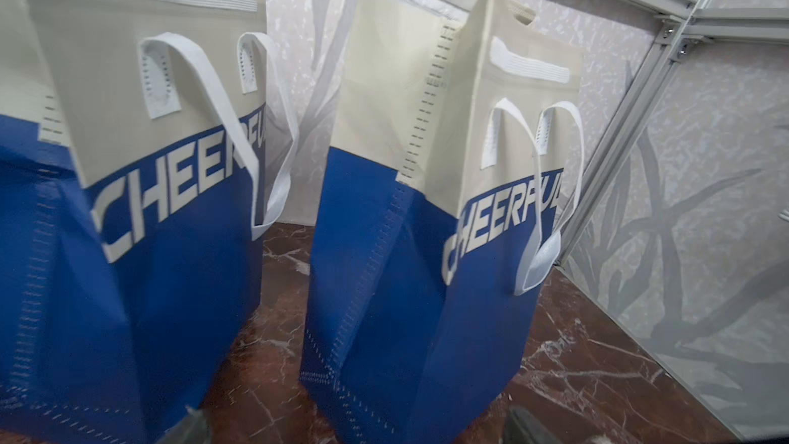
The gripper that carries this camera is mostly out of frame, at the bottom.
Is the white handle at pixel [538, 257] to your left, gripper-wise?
no
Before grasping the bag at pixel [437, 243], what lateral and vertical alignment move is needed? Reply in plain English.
It needs 0.04m to the right and 0.01m up.
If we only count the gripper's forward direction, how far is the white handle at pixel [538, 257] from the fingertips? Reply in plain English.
0.12m forward.
